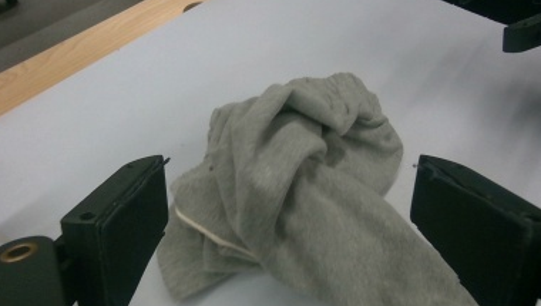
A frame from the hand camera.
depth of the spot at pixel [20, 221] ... 10 inches
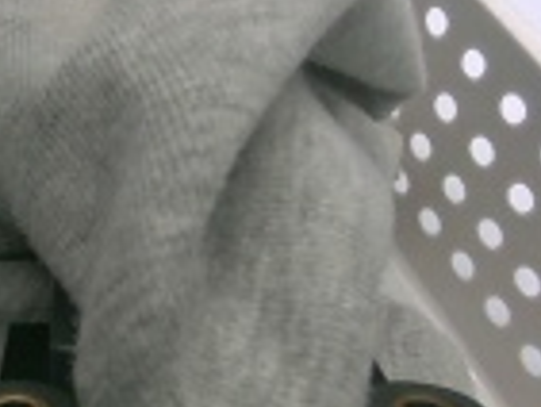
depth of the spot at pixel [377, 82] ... 4 inches
